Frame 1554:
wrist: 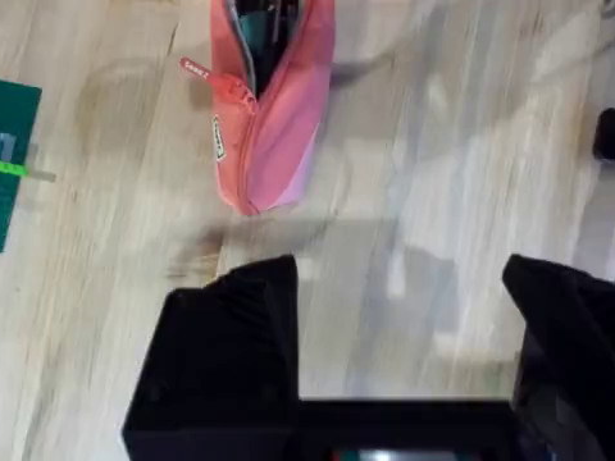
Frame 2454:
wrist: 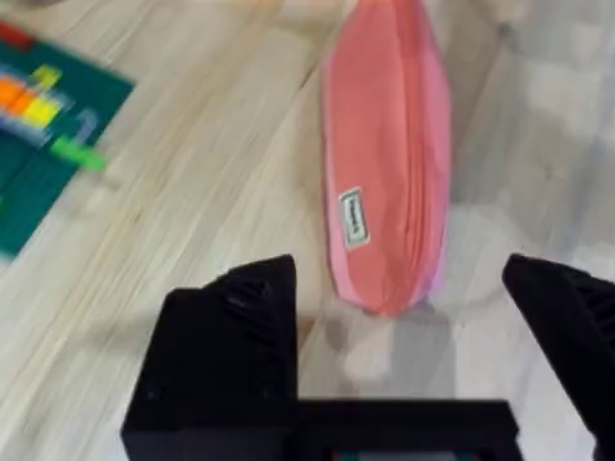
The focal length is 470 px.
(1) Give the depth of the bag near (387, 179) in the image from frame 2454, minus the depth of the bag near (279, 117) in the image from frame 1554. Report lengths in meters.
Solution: -0.069 metres
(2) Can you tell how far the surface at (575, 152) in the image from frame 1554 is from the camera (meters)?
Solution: 0.440 metres
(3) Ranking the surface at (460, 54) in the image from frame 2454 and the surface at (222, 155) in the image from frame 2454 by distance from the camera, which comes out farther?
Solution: The surface at (460, 54) in the image from frame 2454
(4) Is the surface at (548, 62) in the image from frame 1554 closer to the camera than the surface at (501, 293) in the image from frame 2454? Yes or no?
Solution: No
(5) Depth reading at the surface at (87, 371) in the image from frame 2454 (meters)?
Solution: 0.296 metres
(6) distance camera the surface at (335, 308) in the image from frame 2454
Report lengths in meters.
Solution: 0.330 metres
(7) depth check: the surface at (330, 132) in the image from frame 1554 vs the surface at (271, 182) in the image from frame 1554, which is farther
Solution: The surface at (330, 132) in the image from frame 1554
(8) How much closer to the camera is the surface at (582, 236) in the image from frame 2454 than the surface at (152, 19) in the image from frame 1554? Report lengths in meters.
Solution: 0.071 metres
